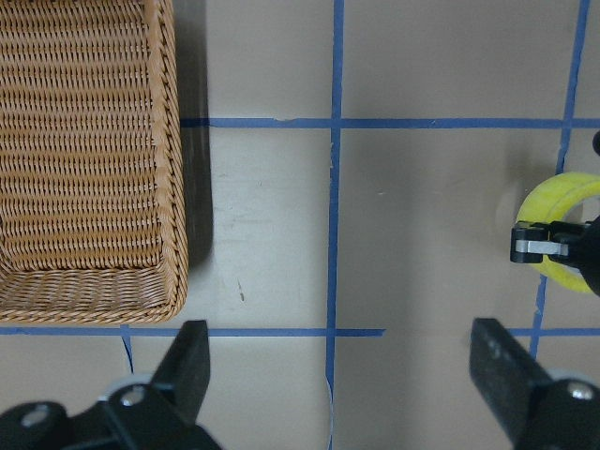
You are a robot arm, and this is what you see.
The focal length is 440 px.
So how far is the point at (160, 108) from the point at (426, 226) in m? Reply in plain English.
I'd say 0.293 meters.

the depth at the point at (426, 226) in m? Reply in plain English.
Roughly 0.477 meters from the viewpoint.

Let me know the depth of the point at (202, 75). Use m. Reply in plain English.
0.437 meters from the camera.

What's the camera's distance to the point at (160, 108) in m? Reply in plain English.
Roughly 0.389 meters from the viewpoint.

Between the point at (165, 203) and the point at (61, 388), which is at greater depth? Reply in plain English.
The point at (61, 388) lies farther out.

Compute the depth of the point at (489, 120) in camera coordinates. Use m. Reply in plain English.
Estimated at 0.449 meters.

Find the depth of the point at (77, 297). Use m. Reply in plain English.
The depth is 0.450 meters.

